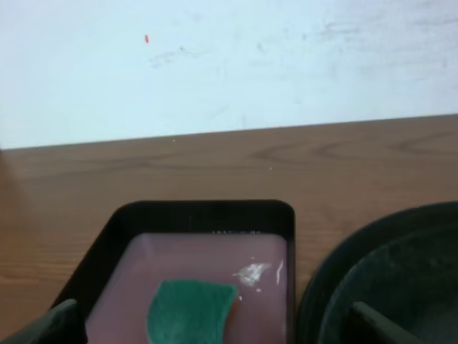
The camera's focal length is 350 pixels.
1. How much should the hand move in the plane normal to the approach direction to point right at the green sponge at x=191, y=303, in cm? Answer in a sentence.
It's 1.7 cm to the left and 12.1 cm down in the gripper's frame.
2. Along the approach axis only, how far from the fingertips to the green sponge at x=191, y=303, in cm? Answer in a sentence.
The green sponge is 13.5 cm ahead.
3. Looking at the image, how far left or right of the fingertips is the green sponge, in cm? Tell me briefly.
1.7 cm to the left.
